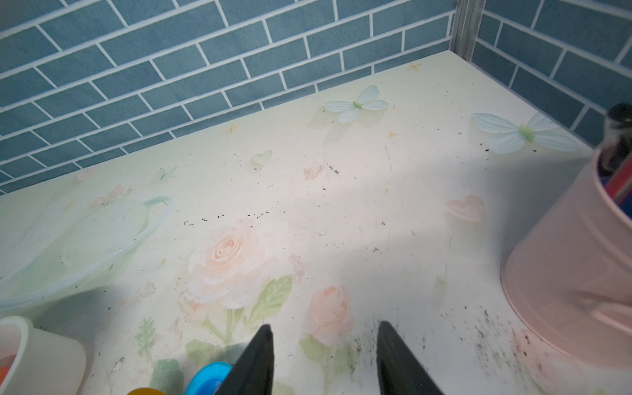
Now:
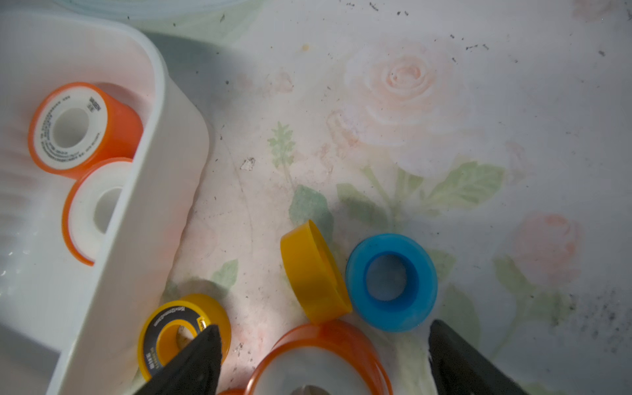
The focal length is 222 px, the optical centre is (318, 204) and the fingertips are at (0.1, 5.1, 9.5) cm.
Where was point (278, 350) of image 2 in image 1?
out of view
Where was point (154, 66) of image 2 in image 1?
[24, 333]
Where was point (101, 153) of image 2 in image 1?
out of view
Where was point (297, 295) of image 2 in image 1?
out of view
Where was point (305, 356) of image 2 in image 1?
out of view
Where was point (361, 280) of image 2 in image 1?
out of view
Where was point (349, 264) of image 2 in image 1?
out of view
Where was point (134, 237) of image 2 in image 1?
out of view
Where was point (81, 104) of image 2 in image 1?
out of view
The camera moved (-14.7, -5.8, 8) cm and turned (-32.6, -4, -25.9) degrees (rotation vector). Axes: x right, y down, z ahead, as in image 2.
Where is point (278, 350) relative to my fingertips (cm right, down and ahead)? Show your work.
Match in image 1: out of view, so can't triangulate
Depth by eye: about 10.9 cm
Right of the camera: about -2.0 cm
Down from the camera: about 6.7 cm
From the fingertips = (right, down, depth) - fingertips = (-2.0, 6.7, 10.9) - (0.1, 5.1, 9.5) = (-2.1, 1.6, 1.4) cm
Would closing now pinch that exact spot? no
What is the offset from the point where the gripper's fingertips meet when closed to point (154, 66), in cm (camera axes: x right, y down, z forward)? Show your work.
Match in image 1: (24, 333)
Lens distortion: small
Corrected for the turn = (24, 333) rotated by (32.6, 4, 25.9) degrees = (63, 71)
Shift in x = 63 - 154 = -91 px
Pixels from centre = 63 - 318 = -255 px
Depth = (focal length * move right - pixels from centre * move ahead) / shift = (222 * (-14.7) - (-255) * 8) / (-91) = (-3263.4 - (-2040)) / (-91) = -1223.4 / (-91) = 13.4 cm
Right of the camera: about -9.9 cm
Down from the camera: about -7.8 cm
From the fingertips = (right, down, depth) - fingertips = (-9.9, -7.8, 13.4) - (0.1, 5.1, 9.5) = (-10.0, -12.9, 3.9) cm
Would closing now pinch that exact spot? no
